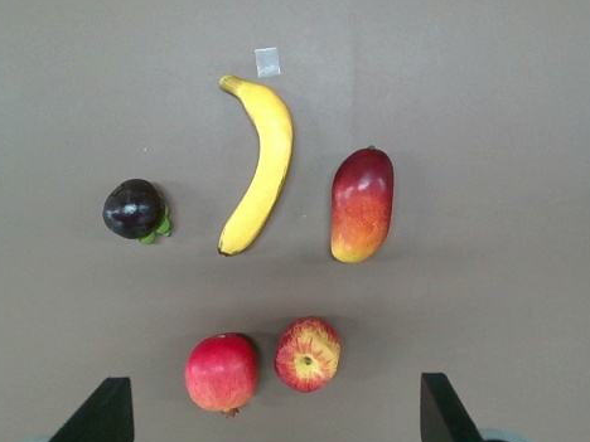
- If this photo were flipped vertically, top to bottom, would the yellow banana be on the right or left side of the dark purple fruit seen at (136, 209)?
- right
- Hauling the yellow banana over to the red-yellow mango-like fruit seen at (363, 178), which side of the yellow banana is the trailing side, right or left?
- left
- If this photo were flipped horizontally, left to right, would the dark purple fruit seen at (136, 209) be on the right or left side of the apple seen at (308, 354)?
- right
- With scissors working down from the picture's top, which of the yellow banana or the red-yellow mango-like fruit seen at (363, 178) do they reach first?
- the yellow banana
